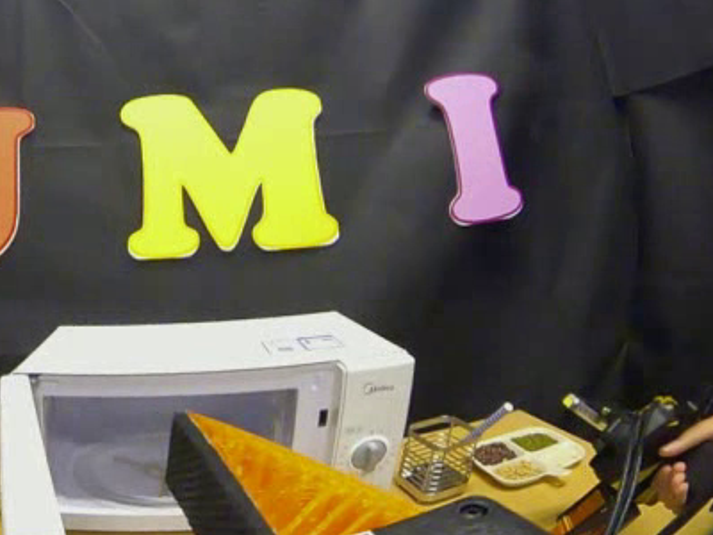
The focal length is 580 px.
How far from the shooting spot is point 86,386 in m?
0.47

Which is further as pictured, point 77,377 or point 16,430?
point 77,377

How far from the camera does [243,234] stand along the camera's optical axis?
86.6 centimetres

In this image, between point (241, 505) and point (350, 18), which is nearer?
point (241, 505)

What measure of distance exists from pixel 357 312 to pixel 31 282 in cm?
51.2

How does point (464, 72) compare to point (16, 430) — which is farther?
point (464, 72)

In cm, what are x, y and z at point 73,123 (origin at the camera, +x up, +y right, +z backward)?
(25.2, -42.6, -76.9)

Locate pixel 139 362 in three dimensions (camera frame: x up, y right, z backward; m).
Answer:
(-0.111, -0.207, -0.535)

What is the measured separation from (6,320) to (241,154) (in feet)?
1.53

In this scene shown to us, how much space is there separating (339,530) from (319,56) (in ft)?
3.10

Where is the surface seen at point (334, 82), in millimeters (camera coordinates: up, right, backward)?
(344, -21, -936)

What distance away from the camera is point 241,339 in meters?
0.64

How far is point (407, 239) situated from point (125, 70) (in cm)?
55.7

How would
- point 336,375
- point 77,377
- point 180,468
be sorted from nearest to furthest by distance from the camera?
1. point 180,468
2. point 77,377
3. point 336,375

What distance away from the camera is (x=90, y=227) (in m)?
0.78

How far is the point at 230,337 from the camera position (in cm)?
65.9

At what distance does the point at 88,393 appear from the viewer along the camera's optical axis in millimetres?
470

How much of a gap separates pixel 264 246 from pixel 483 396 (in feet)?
1.75

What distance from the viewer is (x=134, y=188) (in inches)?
31.68

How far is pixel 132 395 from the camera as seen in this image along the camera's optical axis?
488mm

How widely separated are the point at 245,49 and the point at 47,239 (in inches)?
19.16

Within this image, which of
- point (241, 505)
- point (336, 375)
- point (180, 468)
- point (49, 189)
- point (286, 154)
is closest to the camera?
point (241, 505)

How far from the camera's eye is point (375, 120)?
0.95 metres
